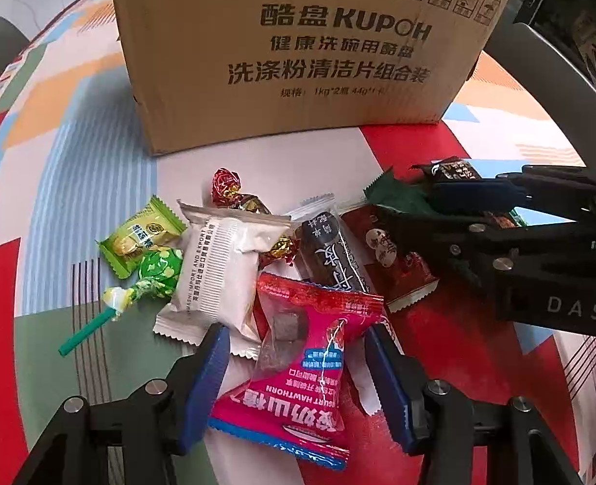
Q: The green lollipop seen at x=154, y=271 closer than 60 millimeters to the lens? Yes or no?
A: no
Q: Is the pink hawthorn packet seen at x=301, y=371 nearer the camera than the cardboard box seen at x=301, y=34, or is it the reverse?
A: the pink hawthorn packet
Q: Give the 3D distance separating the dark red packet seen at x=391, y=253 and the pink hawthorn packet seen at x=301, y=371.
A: 74 millimeters
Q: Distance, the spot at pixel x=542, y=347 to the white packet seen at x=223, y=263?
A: 206 millimeters
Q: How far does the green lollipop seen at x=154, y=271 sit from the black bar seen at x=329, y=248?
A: 80 millimeters
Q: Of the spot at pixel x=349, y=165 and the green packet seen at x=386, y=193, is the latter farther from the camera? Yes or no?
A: no
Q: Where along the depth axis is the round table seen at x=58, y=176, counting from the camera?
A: 158 millimeters
